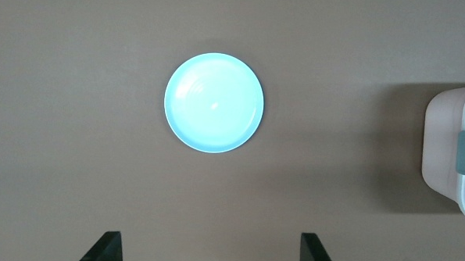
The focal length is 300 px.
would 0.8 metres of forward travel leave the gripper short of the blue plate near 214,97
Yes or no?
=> No
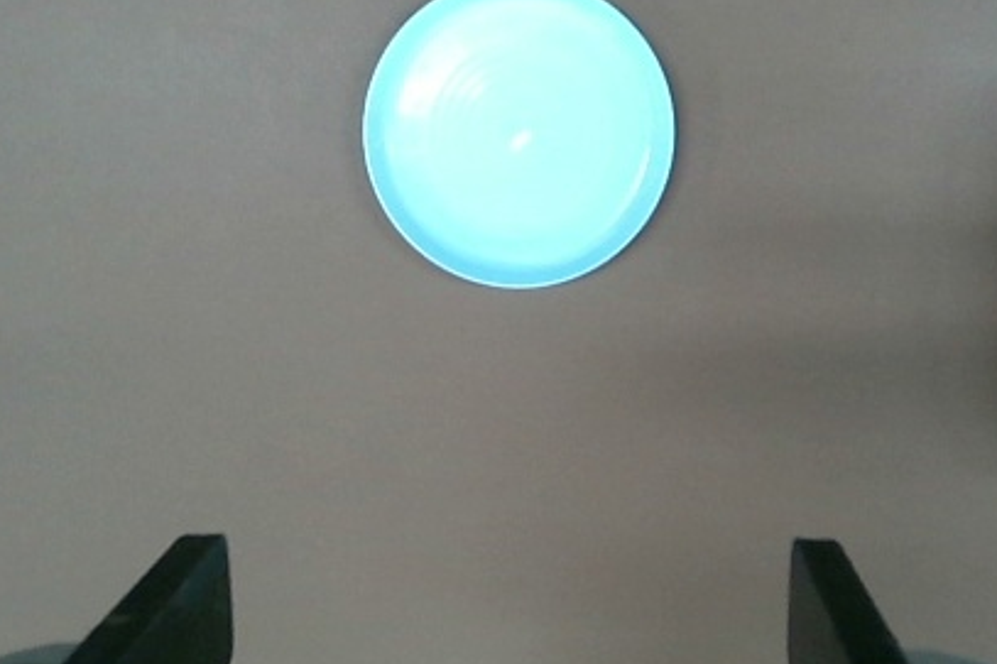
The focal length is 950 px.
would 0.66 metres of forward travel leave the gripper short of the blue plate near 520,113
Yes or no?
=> No
